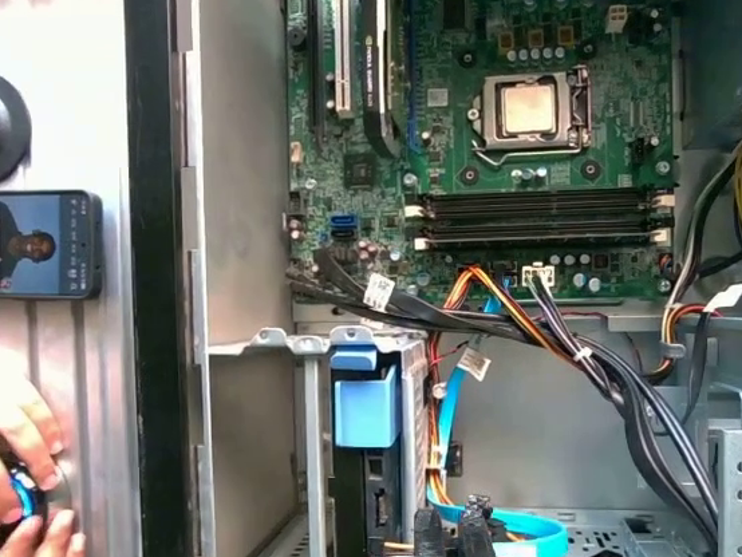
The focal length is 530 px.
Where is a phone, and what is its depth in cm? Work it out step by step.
Pixel: (44, 230)
Edge pixels: (45, 192), (45, 299)
Size in the image = 299 - 192 = 107 px
Physical size ~ 7.8 cm
Distance = focal length * physical size / size in the image = 530 * 7.8 / 107 = 38.6 cm
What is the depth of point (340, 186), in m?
0.348
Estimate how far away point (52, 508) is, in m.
0.389
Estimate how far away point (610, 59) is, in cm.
32.5
